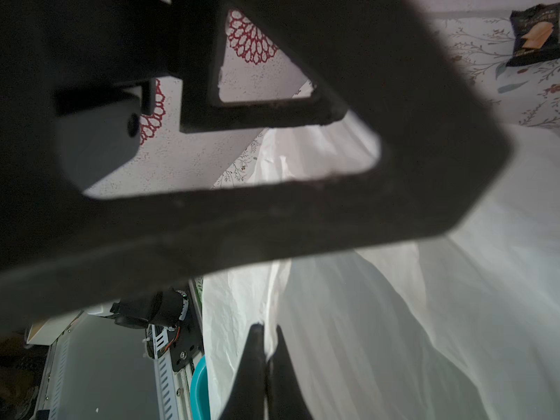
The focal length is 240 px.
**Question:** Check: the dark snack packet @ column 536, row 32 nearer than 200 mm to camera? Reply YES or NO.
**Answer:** NO

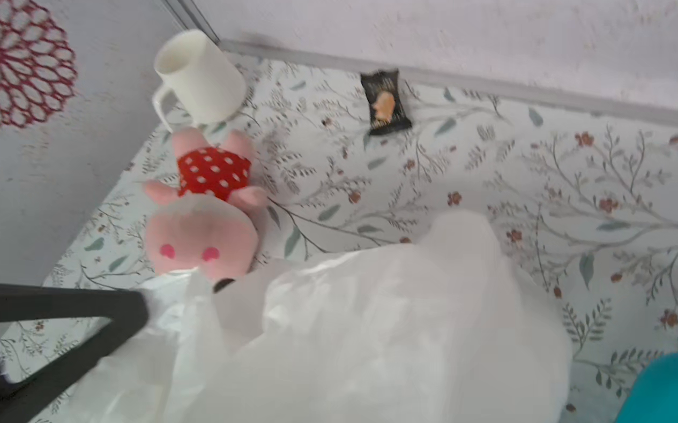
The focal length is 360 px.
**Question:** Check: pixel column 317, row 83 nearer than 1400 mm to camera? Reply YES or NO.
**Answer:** YES

